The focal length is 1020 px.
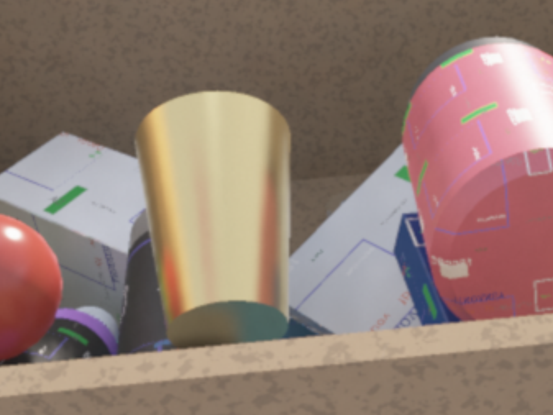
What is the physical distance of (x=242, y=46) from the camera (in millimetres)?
651

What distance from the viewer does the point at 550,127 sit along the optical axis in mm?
368

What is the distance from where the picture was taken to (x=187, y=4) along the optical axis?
633 millimetres

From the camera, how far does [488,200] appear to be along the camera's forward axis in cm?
35.8

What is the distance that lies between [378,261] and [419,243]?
9.6 centimetres

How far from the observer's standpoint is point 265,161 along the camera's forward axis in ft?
1.45

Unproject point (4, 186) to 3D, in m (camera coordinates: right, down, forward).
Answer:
(-0.158, -0.012, 0.609)

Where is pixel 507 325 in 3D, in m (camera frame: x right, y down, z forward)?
(0.063, 0.032, 0.277)

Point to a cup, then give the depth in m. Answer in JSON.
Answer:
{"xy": [219, 217], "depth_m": 0.420}

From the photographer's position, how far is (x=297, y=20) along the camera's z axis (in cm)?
64.0

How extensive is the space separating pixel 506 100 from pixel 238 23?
28.2 centimetres

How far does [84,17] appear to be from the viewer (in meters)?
0.64

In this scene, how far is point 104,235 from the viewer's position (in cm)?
56.2

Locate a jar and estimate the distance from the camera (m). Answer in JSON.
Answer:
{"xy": [522, 187], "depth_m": 0.355}
